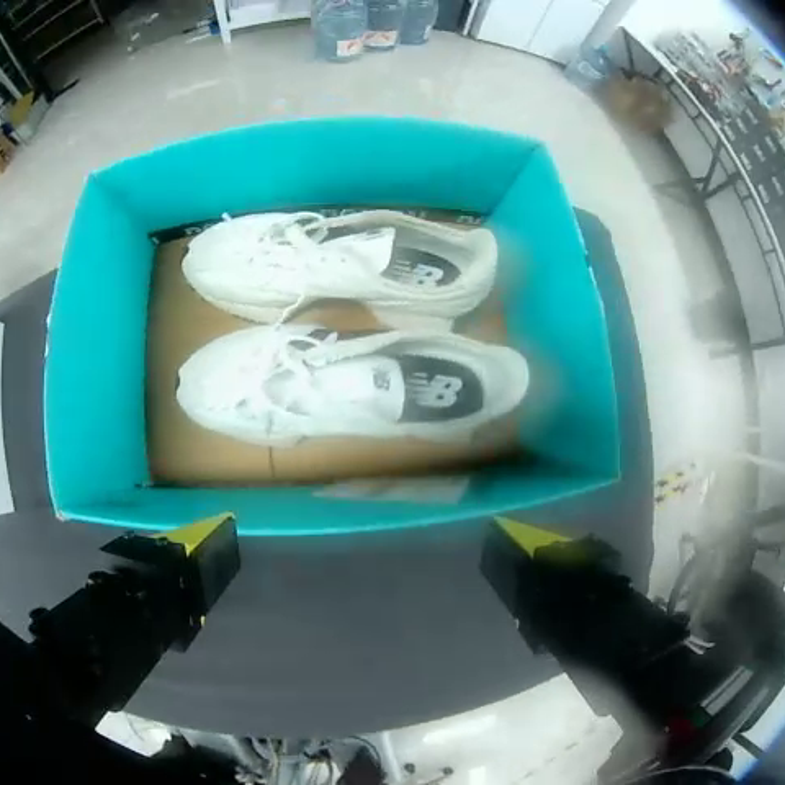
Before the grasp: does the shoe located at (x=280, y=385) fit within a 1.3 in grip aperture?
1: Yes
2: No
2: No
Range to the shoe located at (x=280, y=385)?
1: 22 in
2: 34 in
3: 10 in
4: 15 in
3: 10 in
